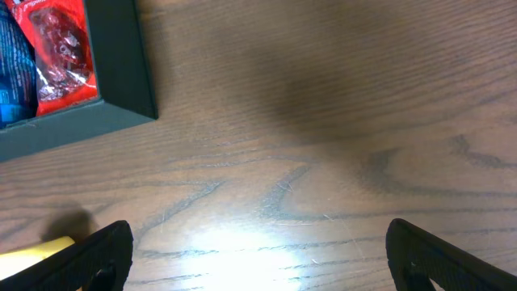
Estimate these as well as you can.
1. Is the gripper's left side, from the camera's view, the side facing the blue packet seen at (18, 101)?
Yes
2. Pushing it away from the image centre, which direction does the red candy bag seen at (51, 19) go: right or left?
Left
